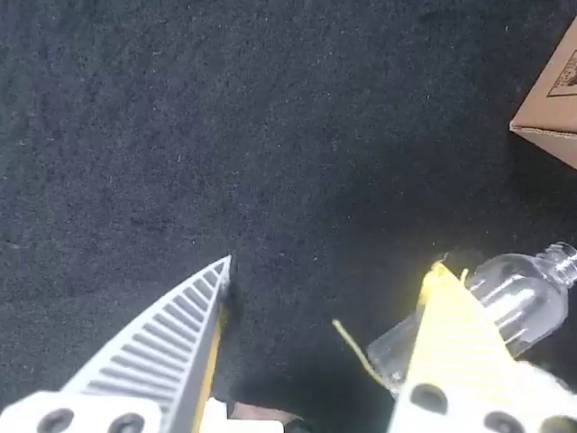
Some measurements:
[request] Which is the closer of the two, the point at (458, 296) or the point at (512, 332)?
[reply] point at (458, 296)
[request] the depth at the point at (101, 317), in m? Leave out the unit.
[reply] 0.220
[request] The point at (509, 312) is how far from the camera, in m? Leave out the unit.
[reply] 0.174
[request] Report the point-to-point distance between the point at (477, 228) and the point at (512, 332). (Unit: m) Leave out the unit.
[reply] 0.059
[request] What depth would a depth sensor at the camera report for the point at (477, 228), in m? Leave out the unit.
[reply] 0.215
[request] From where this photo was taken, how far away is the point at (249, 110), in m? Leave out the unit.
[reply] 0.199
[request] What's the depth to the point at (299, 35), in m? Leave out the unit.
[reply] 0.193
